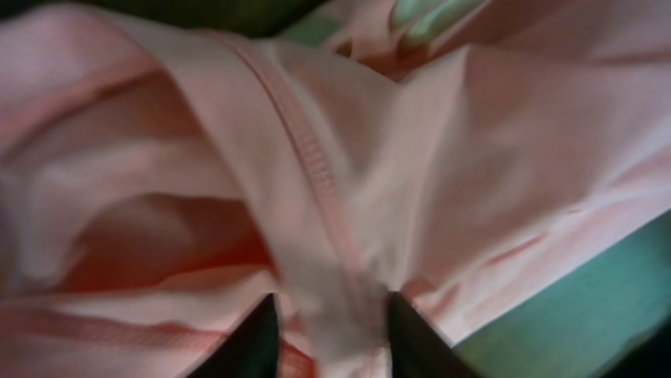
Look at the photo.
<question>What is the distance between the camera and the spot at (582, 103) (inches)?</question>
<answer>5.5 in from the camera.</answer>
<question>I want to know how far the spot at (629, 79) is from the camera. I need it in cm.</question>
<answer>14.3 cm or so.</answer>
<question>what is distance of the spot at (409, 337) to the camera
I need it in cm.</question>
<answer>Looks like 6.8 cm.</answer>
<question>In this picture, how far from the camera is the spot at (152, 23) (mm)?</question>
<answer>It's 85 mm away.</answer>
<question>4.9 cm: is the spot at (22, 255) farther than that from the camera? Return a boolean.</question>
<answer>true</answer>
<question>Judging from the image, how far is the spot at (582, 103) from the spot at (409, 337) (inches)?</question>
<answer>~5.2 in</answer>
